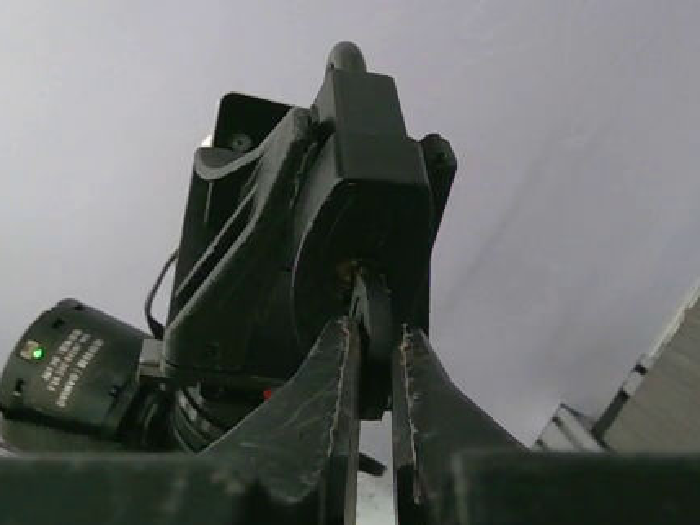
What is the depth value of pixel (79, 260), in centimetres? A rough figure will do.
64 cm.
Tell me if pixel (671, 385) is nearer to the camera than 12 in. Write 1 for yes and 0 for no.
0
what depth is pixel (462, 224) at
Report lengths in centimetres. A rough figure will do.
66 cm.
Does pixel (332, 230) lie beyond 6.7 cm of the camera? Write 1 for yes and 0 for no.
1
